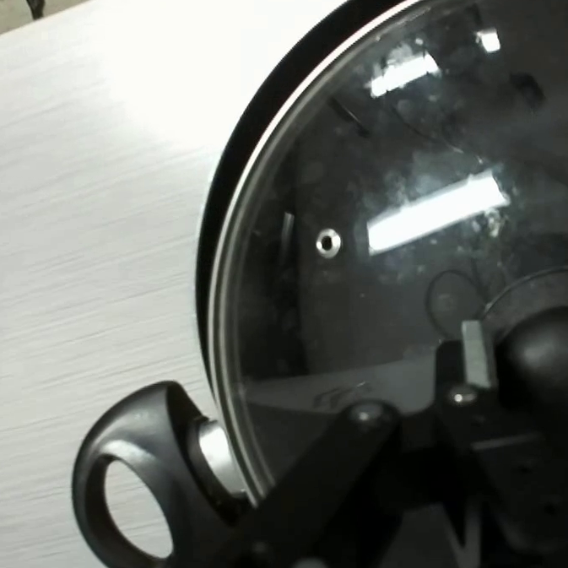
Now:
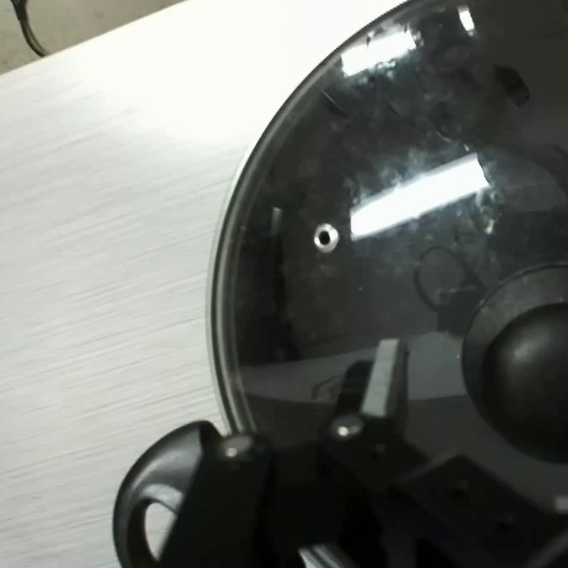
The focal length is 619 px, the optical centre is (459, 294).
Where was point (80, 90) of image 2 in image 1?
[51, 59]
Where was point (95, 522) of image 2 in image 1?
[53, 495]
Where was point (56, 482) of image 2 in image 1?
[14, 453]
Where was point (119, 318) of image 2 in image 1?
[82, 287]
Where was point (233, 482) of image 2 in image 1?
on the gripper
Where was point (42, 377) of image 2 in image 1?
[4, 346]
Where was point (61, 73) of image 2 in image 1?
[33, 41]
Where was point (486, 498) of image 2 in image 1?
on the gripper
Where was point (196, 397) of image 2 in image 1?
[155, 370]
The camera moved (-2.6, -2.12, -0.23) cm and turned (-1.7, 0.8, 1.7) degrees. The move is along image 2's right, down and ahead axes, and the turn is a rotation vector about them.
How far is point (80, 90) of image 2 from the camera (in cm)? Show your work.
In image 1: (51, 59)
Lens distortion: small
Corrected for the turn = (51, 59) rotated by (1.7, -0.8, -1.7) degrees = (26, 48)
Parallax in x = 26 - 80 = -54 px
Pixels from centre = 26 - 459 = -433 px
Depth = (focal length × move right - pixels from centre × move ahead) / parallax = (619 × (-2.6) - (-433) × (-0.23)) / (-54) = (-1609.4 - 99.59) / (-54) = -1708.99 / (-54) = 31.6 cm
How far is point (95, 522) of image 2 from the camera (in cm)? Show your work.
In image 1: (53, 495)
Lens distortion: small
Corrected for the turn = (53, 495) rotated by (1.7, -0.8, -1.7) degrees = (50, 489)
Parallax in x = 50 - 95 = -45 px
Pixels from centre = 50 - 459 = -409 px
Depth = (focal length × move right - pixels from centre × move ahead) / parallax = (619 × (-2.6) - (-409) × (-0.23)) / (-45) = (-1609.4 - 94.07) / (-45) = -1703.47 / (-45) = 37.9 cm
